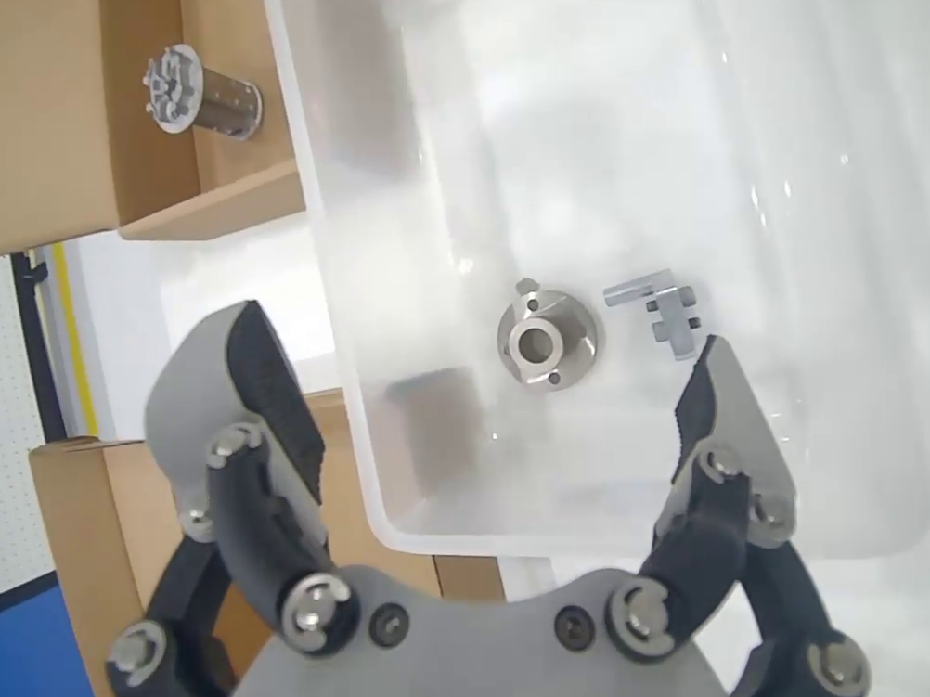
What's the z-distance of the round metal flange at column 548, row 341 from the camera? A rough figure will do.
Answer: Its depth is about 23 cm.
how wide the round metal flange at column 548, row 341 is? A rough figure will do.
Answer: Maybe 5 cm.
